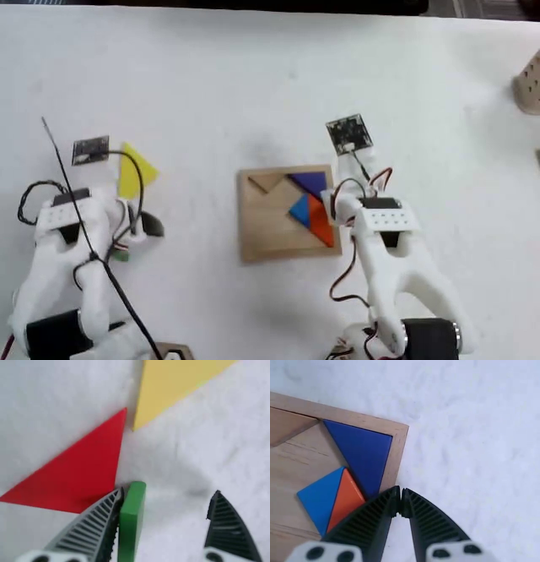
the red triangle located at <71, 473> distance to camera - 0.11 metres
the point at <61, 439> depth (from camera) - 0.11 metres
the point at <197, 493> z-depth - 0.12 metres
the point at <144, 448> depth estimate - 0.11 metres
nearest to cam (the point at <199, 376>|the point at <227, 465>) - the point at <199, 376>
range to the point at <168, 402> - 0.09 metres
